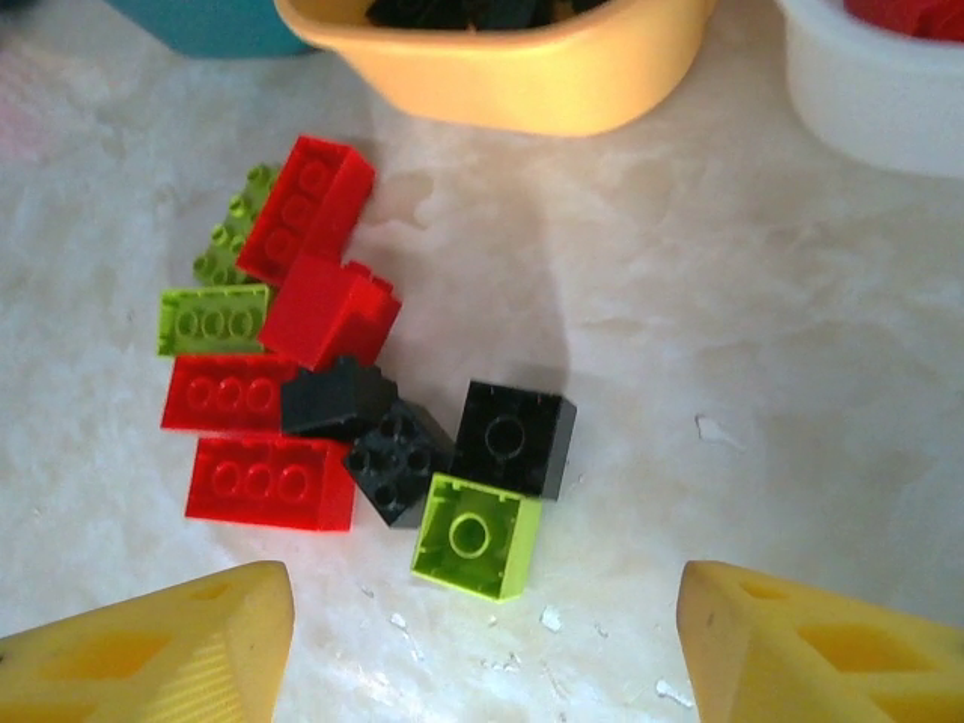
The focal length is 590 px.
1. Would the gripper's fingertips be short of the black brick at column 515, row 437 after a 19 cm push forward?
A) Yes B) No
B
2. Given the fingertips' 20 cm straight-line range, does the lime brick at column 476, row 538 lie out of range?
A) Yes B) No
B
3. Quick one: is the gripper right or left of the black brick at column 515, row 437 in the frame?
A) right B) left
B
